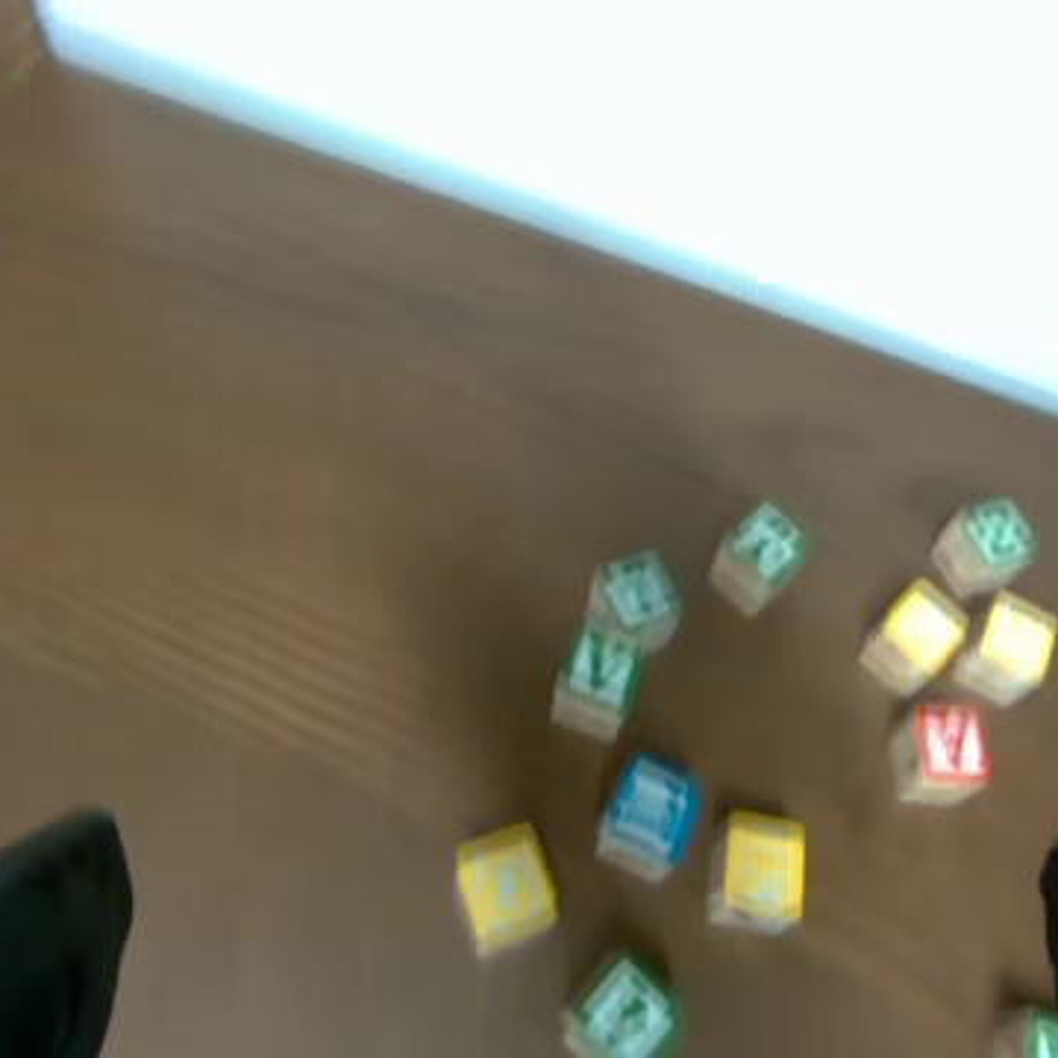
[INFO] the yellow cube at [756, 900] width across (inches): 1.4
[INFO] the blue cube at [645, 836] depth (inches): 14.4
